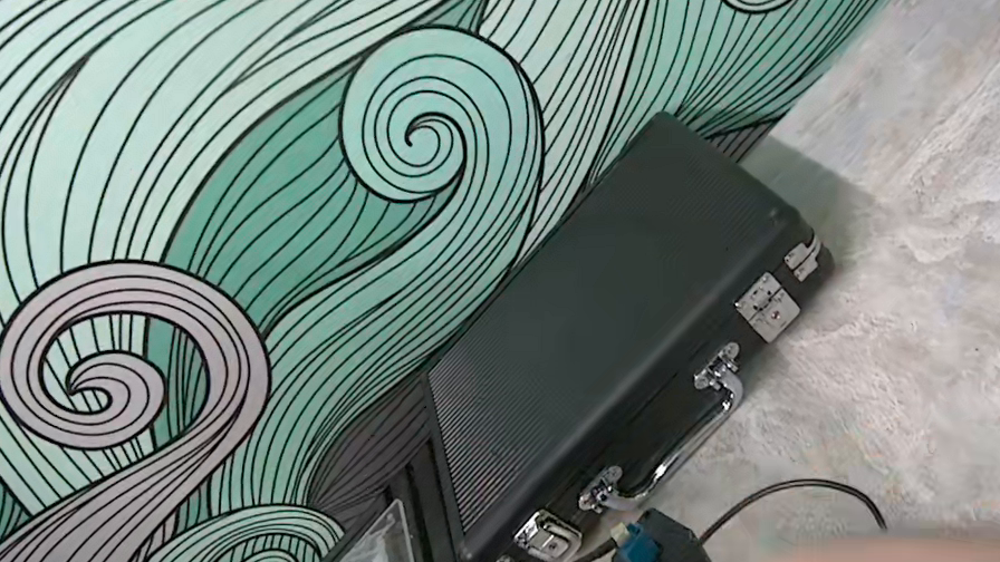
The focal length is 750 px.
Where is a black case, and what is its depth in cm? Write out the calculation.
Location: (592, 378)
Edge pixels: (456, 528), (762, 185)
Span in pixels = √((762 − 456)² + (528 − 185)²) = 460 px
Physical span ≈ 28.5 cm
Distance from the camera = focal length × physical span / span in pixels = 750 × 28.5 / 460 = 46.5 cm
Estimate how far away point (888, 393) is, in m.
0.425
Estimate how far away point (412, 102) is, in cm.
54.4
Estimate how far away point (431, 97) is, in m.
0.548
